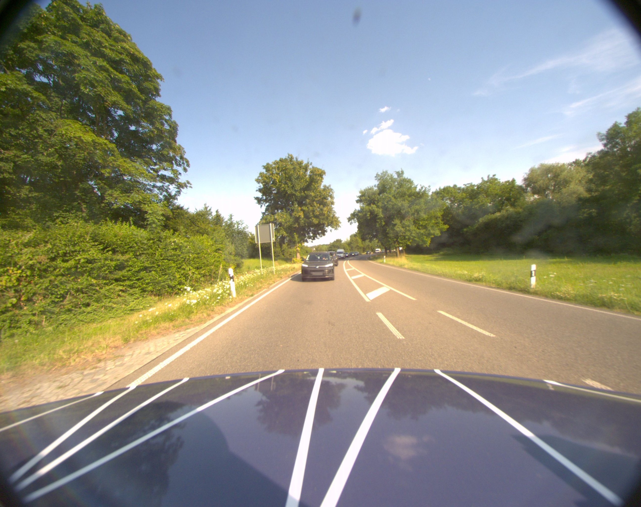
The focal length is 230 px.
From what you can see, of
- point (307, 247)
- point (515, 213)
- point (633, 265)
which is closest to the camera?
point (633, 265)

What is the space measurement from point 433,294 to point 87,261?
35.1ft

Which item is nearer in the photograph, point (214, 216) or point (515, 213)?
point (214, 216)

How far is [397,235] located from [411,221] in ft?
15.5

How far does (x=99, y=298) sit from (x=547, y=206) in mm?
49739

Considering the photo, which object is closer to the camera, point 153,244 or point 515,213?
point 153,244

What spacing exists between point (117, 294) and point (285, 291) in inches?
220

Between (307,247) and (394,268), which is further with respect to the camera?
(307,247)

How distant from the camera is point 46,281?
5.24 m

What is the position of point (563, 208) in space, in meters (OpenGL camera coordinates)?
(40.75, 8.00, -37.86)

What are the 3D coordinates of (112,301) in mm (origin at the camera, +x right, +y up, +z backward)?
(-6023, -1308, -6466)

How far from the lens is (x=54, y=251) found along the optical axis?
554 centimetres

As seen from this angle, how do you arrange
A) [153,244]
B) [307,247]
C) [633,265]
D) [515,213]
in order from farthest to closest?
[307,247] > [515,213] > [633,265] > [153,244]

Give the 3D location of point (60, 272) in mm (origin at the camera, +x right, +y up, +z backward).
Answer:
(-6374, -414, -5499)

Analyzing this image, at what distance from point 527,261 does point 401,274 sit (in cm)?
2185

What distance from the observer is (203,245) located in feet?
36.8

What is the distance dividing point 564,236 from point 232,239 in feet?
140

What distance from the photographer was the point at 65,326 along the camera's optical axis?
5237 millimetres

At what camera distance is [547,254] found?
32.3 metres

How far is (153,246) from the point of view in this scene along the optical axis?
869 cm

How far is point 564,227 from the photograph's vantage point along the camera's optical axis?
1235 inches

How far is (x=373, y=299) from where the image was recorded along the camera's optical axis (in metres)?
7.78

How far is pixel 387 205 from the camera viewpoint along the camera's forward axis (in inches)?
1363
